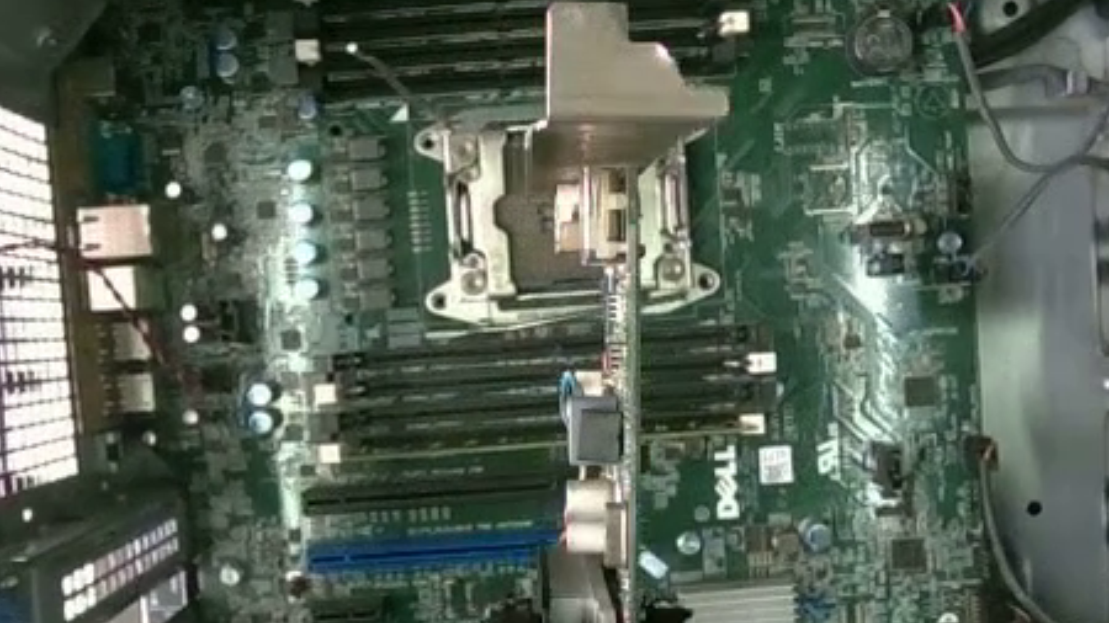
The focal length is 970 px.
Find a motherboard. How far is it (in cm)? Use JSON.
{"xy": [375, 309], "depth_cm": 33.7}
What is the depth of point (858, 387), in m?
0.344
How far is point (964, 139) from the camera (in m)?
0.340
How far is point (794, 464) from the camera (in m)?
0.345
